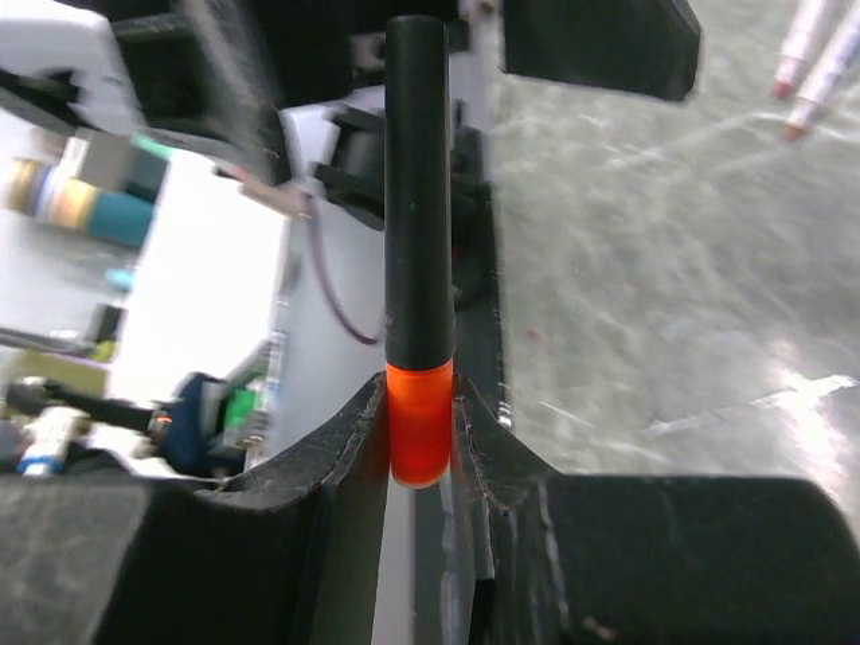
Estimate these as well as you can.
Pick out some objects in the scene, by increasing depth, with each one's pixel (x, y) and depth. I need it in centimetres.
1. white and red marker: [819, 88], 27.9 cm
2. white and red marker: [793, 71], 29.0 cm
3. blue tape roll: [36, 187], 205.9 cm
4. blue tape roll: [46, 195], 206.7 cm
5. blue tape roll: [124, 219], 216.5 cm

